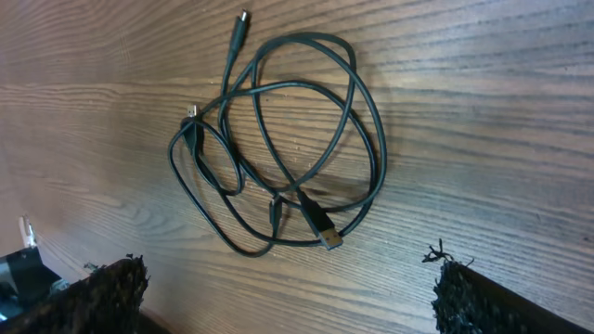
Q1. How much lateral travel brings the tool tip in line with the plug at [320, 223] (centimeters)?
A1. 1.7 centimeters right

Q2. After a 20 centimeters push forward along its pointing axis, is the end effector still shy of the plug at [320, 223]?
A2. nope

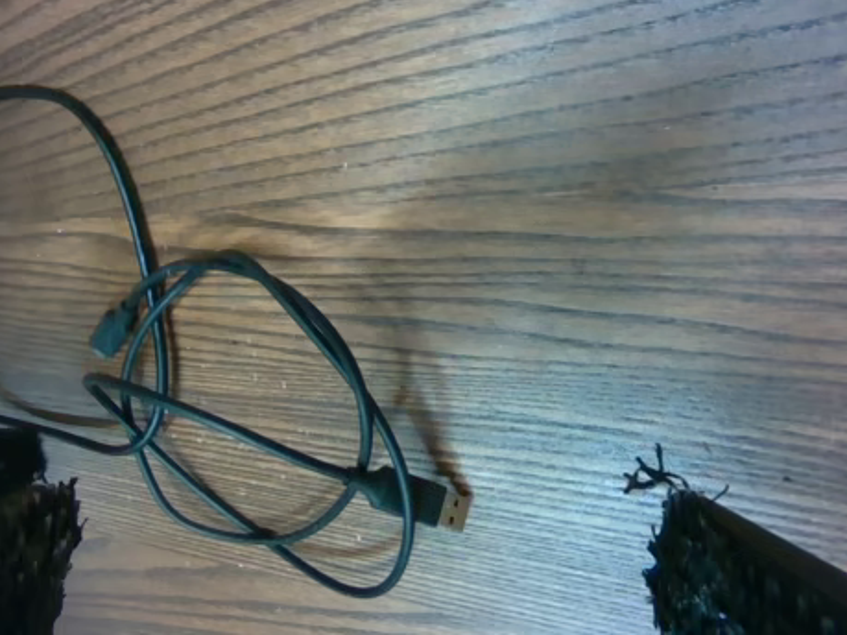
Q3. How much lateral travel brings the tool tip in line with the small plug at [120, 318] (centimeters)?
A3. 10.3 centimeters left

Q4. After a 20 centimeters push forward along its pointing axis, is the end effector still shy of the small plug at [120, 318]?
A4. nope

